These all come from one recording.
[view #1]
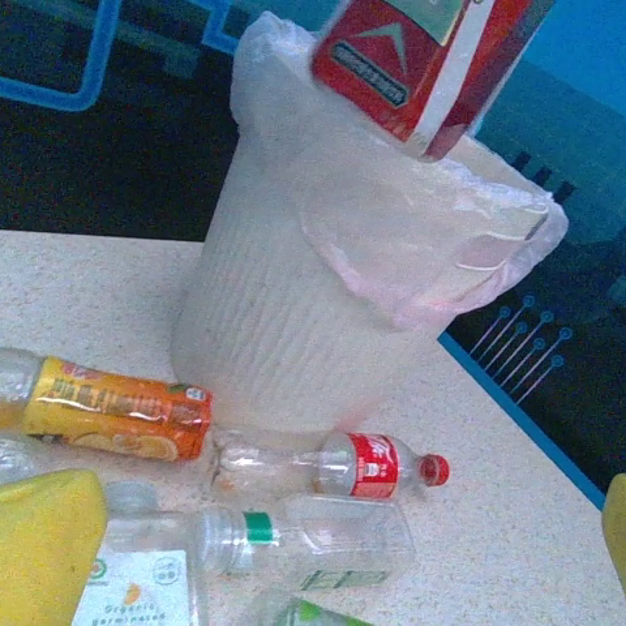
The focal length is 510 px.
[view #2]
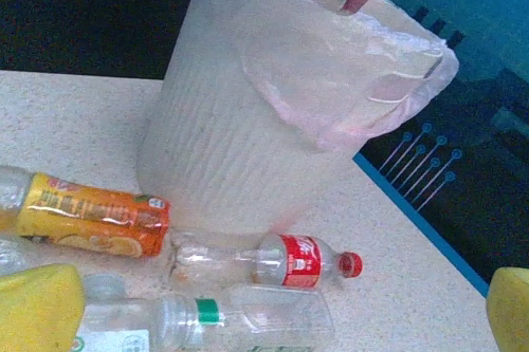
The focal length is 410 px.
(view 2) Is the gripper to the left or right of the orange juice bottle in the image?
right
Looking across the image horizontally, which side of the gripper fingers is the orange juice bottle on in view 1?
left
